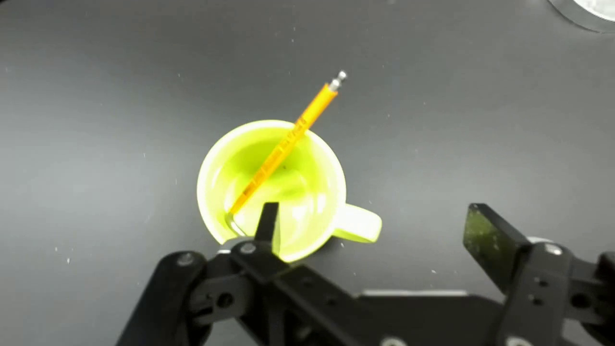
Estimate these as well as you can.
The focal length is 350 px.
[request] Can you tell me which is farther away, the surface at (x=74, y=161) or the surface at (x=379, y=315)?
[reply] the surface at (x=74, y=161)
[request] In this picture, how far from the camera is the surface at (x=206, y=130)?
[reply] about 30.4cm
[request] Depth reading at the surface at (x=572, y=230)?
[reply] about 33.3cm
